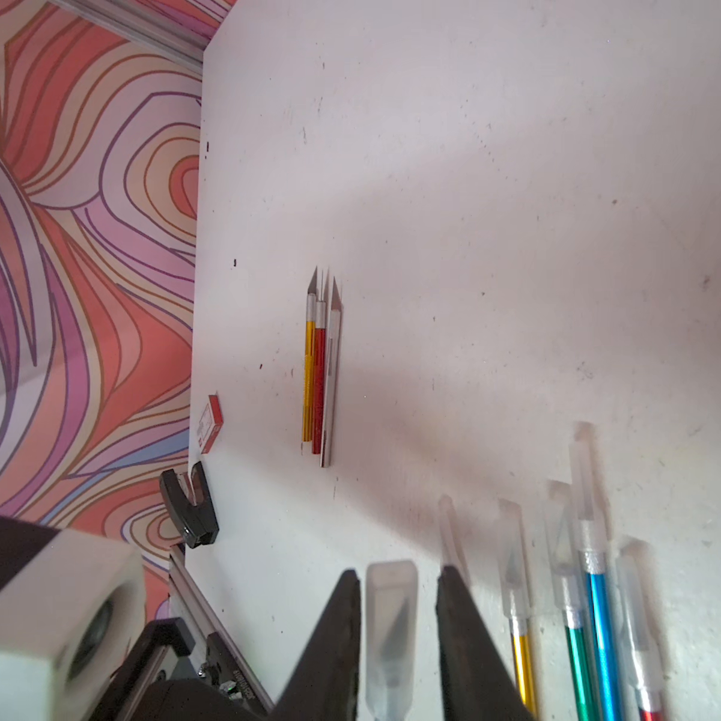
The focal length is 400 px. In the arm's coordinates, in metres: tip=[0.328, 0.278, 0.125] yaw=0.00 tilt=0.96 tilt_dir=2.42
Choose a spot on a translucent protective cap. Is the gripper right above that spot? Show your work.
Translucent protective cap: pixel (511, 549)
Where the gripper would land: (404, 590)
Error right in the image ≈ -0.043 m, after correcting for the viewing angle (in raw pixels, the point is right of the landing spot)
Error up in the image ≈ -0.025 m, after correcting for the viewing angle (in raw pixels, the point is above the landing spot)
Image right, in the arm's axes = (cos(yaw), sin(yaw)) = (cos(0.00), sin(0.00)) = (1.000, 0.000)
Image up, in the arm's axes = (-sin(yaw), cos(yaw)) = (0.000, 1.000)
Move = error right · image right + error up · image up = -0.043 · (1.000, 0.000) + (-0.025) · (0.000, 1.000) = (-0.043, -0.025) m
New position = tip + move = (0.328, 0.278) + (-0.043, -0.025) = (0.285, 0.253) m
Length of the move = √((-0.043)² + (-0.025)²) = 0.050 m
Lined up (within 0.02 m)? 0.050 ≥ 0.02, so no
